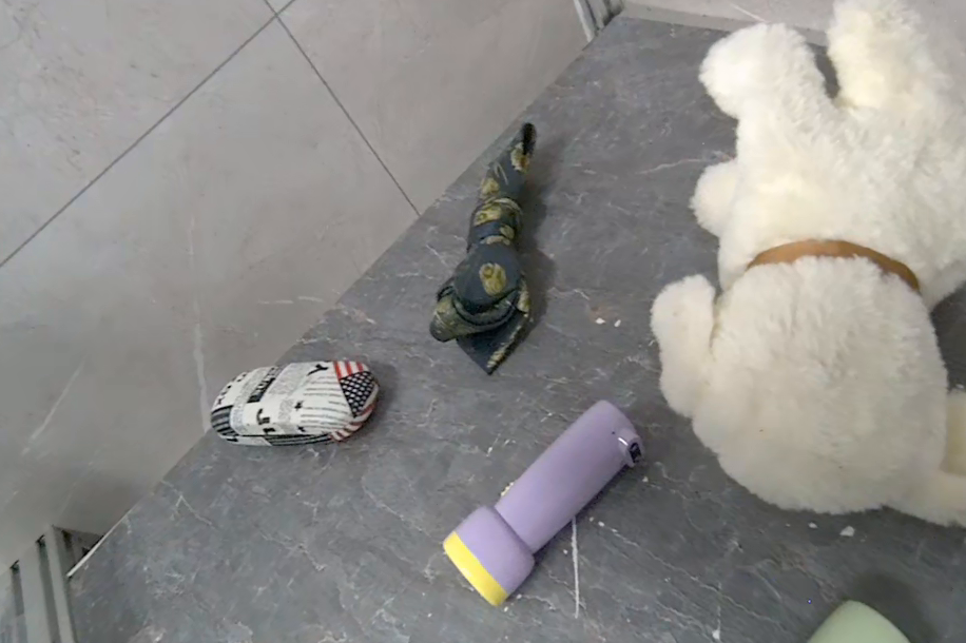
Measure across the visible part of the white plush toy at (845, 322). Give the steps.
Physical span ≈ 23.4 cm
Opposite edges: (839, 1), (849, 512)
Span in the image = √((849 − 839)² + (512 − 1)²) = 511 px
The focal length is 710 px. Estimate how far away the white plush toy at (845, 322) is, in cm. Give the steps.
Distance from the camera = focal length × physical span / span in the image = 710 × 23.4 / 511 = 32.5 cm
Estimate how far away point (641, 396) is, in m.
0.436
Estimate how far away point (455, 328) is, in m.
0.503
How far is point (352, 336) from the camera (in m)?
0.609
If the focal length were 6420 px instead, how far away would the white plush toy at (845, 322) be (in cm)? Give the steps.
Distance from the camera = focal length × physical span / span in the image = 6420 × 23.4 / 511 = 294.0 cm
